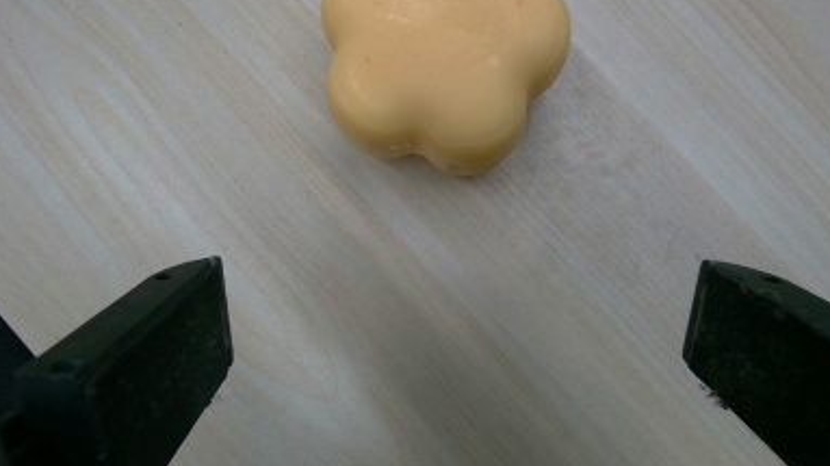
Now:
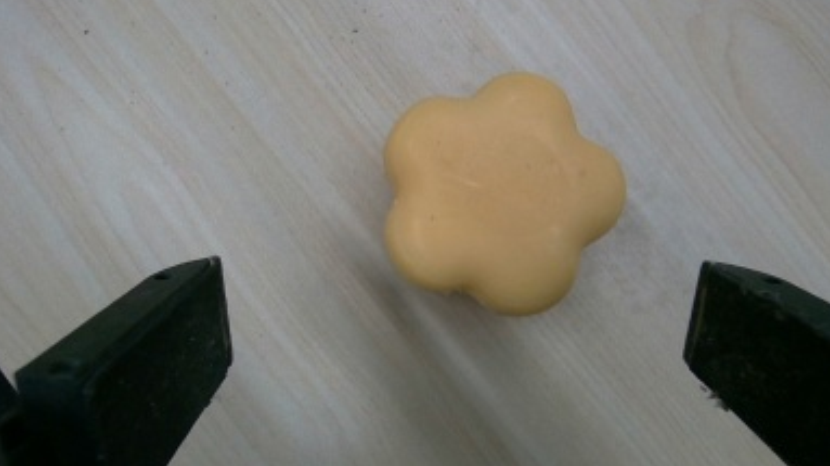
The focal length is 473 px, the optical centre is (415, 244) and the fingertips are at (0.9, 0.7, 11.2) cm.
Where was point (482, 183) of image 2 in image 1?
[415, 19]
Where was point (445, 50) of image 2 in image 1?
out of view
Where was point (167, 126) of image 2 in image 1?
[115, 28]
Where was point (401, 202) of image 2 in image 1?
[338, 52]
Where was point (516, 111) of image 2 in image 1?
out of view
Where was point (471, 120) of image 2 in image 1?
out of view
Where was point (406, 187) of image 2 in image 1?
[340, 34]
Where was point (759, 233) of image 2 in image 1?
[730, 86]
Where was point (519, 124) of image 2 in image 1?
out of view
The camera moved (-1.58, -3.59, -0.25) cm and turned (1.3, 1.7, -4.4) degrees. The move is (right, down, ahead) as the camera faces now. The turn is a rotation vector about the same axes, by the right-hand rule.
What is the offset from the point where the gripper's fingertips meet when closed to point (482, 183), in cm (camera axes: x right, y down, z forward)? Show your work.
In image 1: (415, 19)
Lens distortion: small
With the camera's turn undone = (415, 19) rotated by (-1.3, -1.7, 4.4) degrees = (418, 32)
Parallax in y = 32 − 183 = -151 px
Pixels from centre = 32 − 244 = -212 px
Depth = (focal length × move down − pixels from centre × move ahead) ÷ parallax = (473 × (-3.59) − (-212) × (-0.25)) ÷ (-151) = (-1698.07 − 53) ÷ (-151) = -1751.07 ÷ (-151) = 11.6 cm
Right of the camera = (x − centre x) × depth ÷ focal length = (482 − 415) × 11.6 ÷ 473 = 1.6 cm
Down from the camera = (y − centre y) × depth ÷ focal length = (183 − 244) × 11.6 ÷ 473 = -1.5 cm
From the fingertips = (right, down, depth) − fingertips = (1.6, -1.5, 11.6) − (0.9, 0.7, 11.2) = (0.7, -2.2, 0.4) cm
If I closed now, would that point be between the fingertips? no
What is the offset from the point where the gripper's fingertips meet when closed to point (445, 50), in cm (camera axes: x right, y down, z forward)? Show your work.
In image 1: out of view, so can't triangulate
Estimated depth ≈ 15.7 cm
Right of the camera = (x − centre x) × depth ÷ focal length = (445 − 415) × 15.7 ÷ 473 = 1.0 cm
Down from the camera = (y − centre y) × depth ÷ focal length = (50 − 244) × 15.7 ÷ 473 = -6.4 cm
From the fingertips = (right, down, depth) − fingertips = (1.0, -6.4, 15.7) − (0.9, 0.7, 11.2) = (0.1, -7.1, 4.5) cm
If I closed now, would that point be between the fingertips? no
